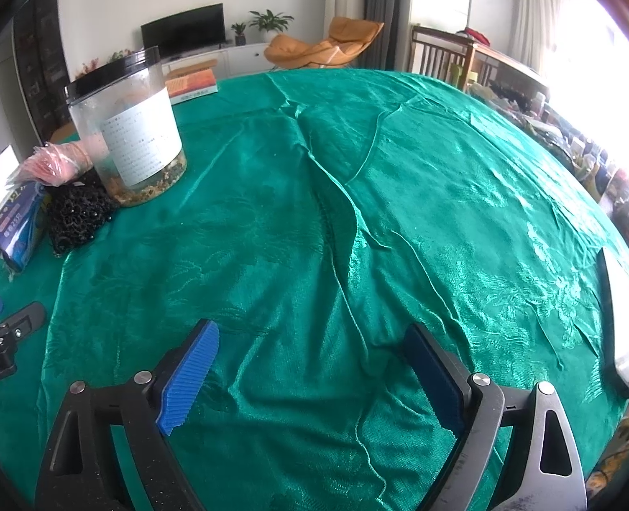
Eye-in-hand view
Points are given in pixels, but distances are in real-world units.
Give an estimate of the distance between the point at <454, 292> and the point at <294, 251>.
9.4cm.
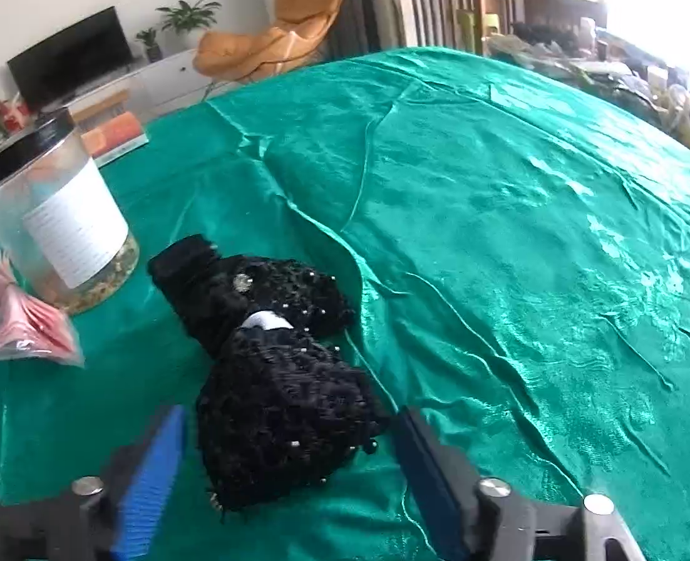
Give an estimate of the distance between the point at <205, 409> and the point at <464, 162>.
25.2cm.
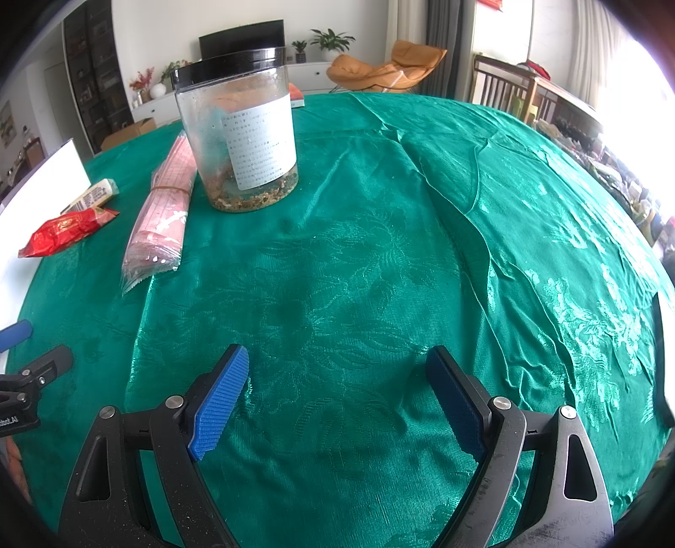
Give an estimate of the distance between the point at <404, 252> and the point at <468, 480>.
13.3cm.
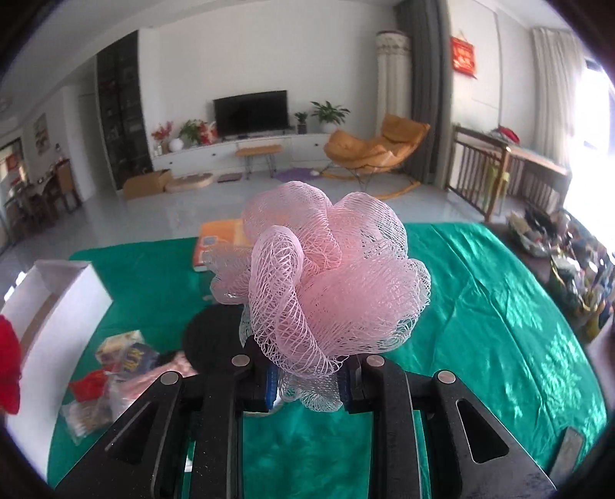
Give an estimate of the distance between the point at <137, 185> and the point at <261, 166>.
158.0cm.
